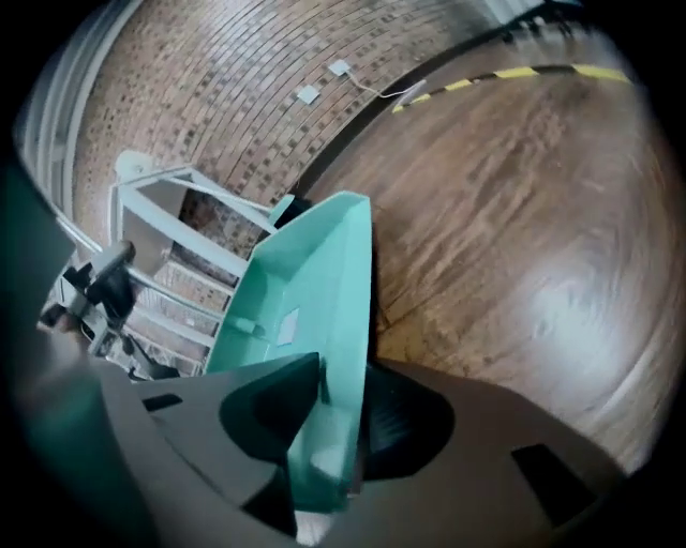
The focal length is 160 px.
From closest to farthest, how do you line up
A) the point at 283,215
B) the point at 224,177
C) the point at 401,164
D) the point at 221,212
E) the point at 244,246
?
1. the point at 401,164
2. the point at 283,215
3. the point at 224,177
4. the point at 221,212
5. the point at 244,246

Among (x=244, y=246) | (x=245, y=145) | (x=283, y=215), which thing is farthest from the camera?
(x=244, y=246)

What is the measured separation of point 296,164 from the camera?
2.690ft

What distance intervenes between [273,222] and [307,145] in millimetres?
548

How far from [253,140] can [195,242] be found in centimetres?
67.0

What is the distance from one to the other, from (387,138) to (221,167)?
3.152 feet

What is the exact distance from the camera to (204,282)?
3.356ft

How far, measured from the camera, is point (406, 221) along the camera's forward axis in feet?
0.584

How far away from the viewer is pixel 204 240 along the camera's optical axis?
48.8 centimetres

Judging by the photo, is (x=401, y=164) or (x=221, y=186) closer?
(x=401, y=164)

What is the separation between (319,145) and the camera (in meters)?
0.777

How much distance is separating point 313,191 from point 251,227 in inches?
20.53

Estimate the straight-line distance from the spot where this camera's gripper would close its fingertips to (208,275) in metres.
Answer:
1.475

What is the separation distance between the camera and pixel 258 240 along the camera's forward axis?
105.5 cm

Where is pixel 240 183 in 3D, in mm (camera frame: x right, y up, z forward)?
(-628, 545, 810)

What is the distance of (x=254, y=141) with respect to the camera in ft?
2.264

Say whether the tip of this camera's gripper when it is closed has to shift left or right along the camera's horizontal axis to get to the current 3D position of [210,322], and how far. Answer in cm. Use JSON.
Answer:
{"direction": "left", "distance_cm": 145.7}

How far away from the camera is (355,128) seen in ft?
2.435

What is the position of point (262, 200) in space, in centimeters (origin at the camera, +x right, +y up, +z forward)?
(-51.6, 45.7, 90.5)

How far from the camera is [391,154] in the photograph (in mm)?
292

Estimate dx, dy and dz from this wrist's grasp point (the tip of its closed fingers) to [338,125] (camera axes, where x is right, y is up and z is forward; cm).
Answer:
(-2.6, 88.6, 61.7)

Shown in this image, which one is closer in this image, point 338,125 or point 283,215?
point 283,215

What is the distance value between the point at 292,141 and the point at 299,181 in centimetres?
23.5

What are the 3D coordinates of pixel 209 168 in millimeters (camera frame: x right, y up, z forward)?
(-809, 630, 701)

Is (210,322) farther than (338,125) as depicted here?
Yes

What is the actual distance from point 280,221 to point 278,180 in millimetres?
455
